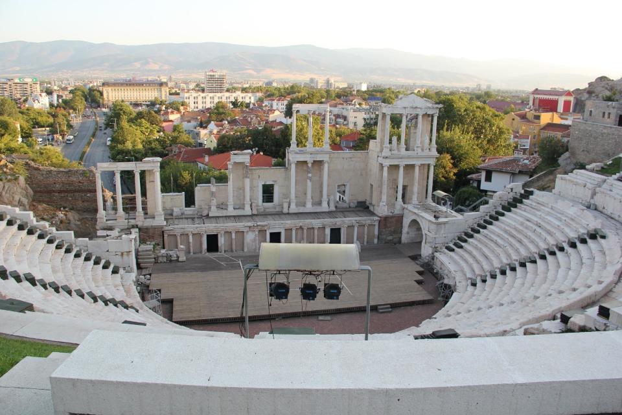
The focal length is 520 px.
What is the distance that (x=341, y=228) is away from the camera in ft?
93.1

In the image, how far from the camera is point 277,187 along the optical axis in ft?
97.2

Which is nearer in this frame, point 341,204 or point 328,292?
point 328,292

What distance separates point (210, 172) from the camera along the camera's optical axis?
140 feet

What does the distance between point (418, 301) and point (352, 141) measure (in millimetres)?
47768

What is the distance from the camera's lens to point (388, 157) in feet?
94.6

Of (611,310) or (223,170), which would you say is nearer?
(611,310)

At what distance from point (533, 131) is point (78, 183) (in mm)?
65360

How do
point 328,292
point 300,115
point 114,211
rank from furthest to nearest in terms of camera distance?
1. point 300,115
2. point 114,211
3. point 328,292

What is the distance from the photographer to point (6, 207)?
19.9 metres

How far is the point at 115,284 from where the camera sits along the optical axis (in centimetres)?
1966

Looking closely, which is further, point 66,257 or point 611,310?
point 66,257

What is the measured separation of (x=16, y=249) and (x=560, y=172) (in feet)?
104

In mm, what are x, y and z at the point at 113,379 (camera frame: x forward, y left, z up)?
(5215, 2002, -1740)

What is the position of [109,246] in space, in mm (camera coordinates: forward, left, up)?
(21734, 8507, -1652)

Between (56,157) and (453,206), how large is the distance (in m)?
33.4

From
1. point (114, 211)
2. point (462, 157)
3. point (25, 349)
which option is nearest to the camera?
point (25, 349)

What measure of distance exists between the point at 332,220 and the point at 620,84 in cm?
3862

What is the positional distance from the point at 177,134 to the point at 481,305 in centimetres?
5996

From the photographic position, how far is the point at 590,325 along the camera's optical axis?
33.7ft

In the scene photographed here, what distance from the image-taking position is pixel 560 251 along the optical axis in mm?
18750

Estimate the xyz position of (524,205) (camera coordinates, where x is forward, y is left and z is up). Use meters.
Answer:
(24.45, -10.12, 0.08)

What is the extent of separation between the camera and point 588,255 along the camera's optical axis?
1731cm
